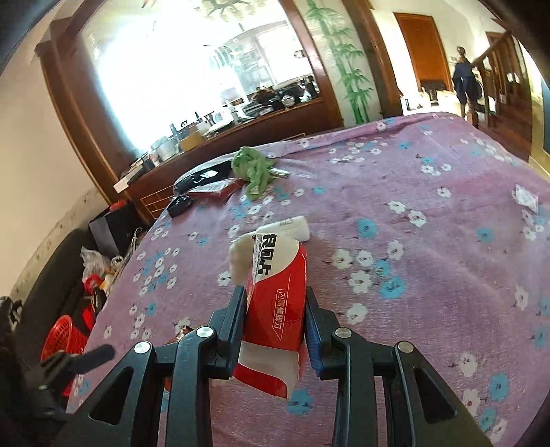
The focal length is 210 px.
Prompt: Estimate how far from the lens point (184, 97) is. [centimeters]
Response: 77 centimeters, roughly.

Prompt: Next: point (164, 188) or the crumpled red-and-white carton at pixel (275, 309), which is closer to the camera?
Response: The crumpled red-and-white carton at pixel (275, 309) sits closer.

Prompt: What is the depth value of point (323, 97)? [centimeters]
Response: It's about 60 centimeters away.

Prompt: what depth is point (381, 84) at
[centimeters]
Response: Around 57 centimeters.

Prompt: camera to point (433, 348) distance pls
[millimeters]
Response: I'd estimate 107 millimeters.

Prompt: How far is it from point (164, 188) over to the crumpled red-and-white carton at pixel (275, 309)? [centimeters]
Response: About 104 centimeters, straight-line.

